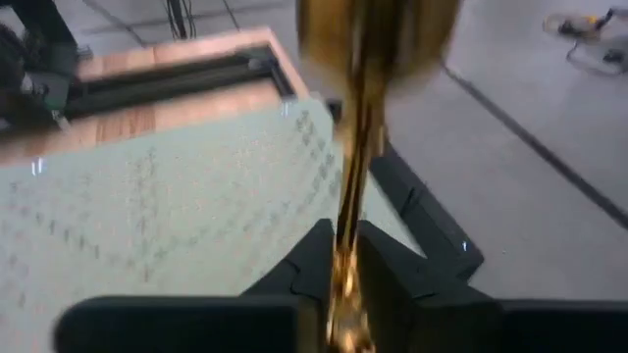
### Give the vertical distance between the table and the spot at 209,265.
0.0 cm.

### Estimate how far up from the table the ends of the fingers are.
5.8 cm.

